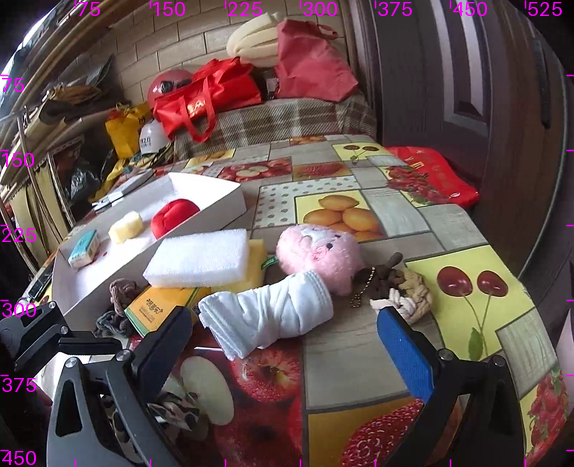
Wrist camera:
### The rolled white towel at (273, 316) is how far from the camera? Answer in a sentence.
The distance between the camera and the rolled white towel at (273, 316) comes out to 13.7 cm.

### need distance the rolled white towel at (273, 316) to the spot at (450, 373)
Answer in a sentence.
distance from the rolled white towel at (273, 316) to the spot at (450, 373) is roughly 10.8 cm

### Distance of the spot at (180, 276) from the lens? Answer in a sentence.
In this image, the depth of the spot at (180, 276) is roughly 15.9 cm.

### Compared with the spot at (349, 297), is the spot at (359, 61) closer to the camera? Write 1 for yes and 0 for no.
0

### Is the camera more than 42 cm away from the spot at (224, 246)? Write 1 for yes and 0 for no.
0

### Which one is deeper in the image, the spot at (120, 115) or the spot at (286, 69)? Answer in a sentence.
Comparing the spot at (120, 115) and the spot at (286, 69), the more distant object is the spot at (120, 115).

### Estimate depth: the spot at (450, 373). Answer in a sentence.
The camera is separated from the spot at (450, 373) by 5.2 cm.

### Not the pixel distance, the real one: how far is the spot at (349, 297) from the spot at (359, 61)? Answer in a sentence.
The spot at (349, 297) and the spot at (359, 61) sit about 86.6 cm from each other.

